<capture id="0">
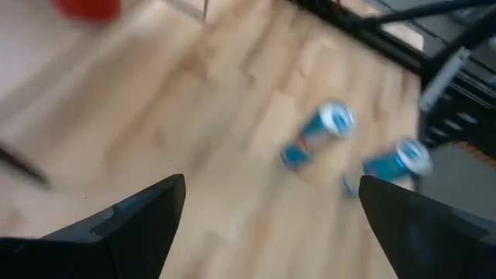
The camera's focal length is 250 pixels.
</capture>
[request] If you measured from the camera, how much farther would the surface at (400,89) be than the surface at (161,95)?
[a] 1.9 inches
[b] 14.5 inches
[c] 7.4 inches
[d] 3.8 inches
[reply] [c] 7.4 inches
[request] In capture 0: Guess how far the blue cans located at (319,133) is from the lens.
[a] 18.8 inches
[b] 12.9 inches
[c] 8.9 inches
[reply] [b] 12.9 inches
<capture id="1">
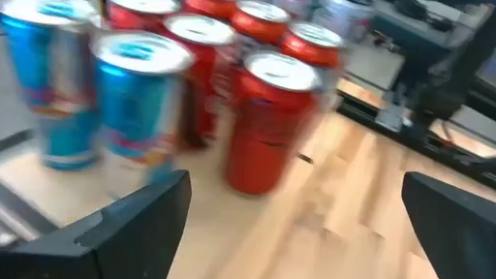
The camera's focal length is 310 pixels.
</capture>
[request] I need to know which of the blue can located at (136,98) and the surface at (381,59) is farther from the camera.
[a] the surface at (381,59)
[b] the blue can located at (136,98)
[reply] [a] the surface at (381,59)
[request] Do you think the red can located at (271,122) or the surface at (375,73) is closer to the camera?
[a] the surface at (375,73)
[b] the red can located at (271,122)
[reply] [b] the red can located at (271,122)
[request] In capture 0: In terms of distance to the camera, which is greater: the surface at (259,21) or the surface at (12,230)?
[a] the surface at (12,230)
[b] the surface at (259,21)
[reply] [b] the surface at (259,21)
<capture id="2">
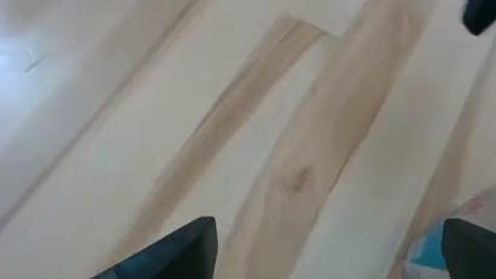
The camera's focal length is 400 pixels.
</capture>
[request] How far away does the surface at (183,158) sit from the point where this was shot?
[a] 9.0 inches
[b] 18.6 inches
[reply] [a] 9.0 inches
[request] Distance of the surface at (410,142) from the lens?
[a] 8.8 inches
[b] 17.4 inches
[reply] [a] 8.8 inches
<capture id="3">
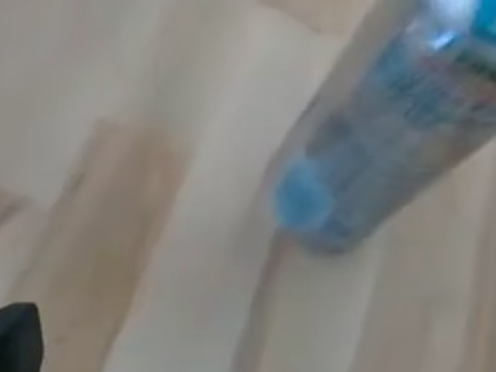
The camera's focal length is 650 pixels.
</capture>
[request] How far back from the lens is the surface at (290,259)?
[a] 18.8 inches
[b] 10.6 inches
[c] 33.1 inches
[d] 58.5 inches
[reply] [b] 10.6 inches
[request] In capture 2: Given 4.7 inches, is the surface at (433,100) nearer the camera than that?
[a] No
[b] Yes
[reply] [a] No
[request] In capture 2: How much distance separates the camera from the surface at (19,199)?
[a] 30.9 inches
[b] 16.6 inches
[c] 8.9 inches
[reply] [c] 8.9 inches
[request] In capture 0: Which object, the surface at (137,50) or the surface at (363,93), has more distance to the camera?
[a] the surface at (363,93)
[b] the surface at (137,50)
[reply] [a] the surface at (363,93)
